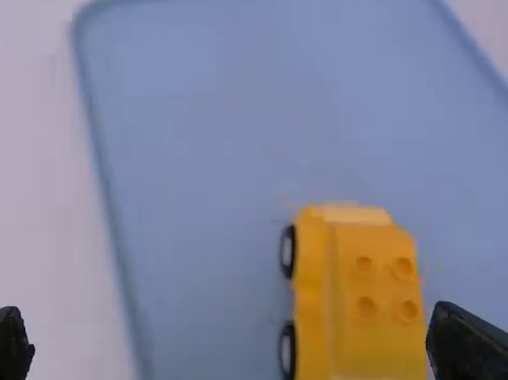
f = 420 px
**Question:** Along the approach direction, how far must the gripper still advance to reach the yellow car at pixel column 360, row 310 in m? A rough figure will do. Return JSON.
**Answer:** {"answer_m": 0.05}

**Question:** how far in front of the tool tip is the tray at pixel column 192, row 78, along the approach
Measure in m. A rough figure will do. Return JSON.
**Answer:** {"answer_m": 0.21}

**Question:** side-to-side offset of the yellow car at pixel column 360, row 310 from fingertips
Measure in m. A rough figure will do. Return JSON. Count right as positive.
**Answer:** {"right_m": 0.05}

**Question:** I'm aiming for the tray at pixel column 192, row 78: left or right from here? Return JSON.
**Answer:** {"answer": "left"}

